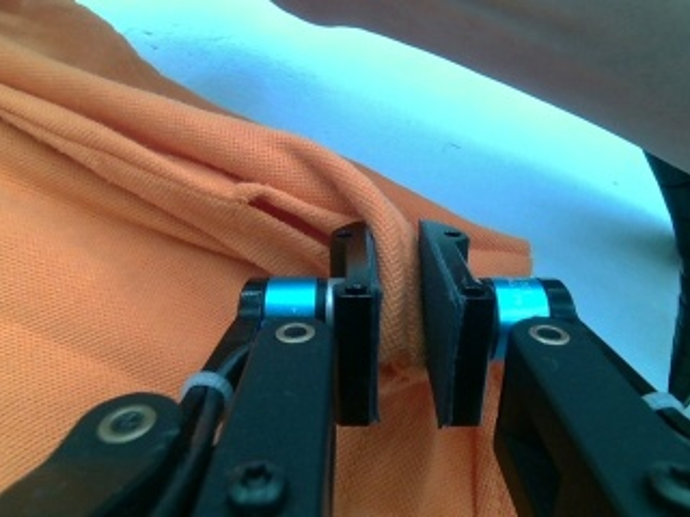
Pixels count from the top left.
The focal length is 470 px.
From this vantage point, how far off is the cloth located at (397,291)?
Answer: 10.7 centimeters
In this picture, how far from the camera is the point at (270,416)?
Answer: 5.6 centimeters
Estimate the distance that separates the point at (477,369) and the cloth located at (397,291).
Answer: 2.8 centimeters
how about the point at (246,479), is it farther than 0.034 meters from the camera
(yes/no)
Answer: yes
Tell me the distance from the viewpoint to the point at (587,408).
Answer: 5.6 centimeters
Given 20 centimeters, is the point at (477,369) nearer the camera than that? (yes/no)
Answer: yes
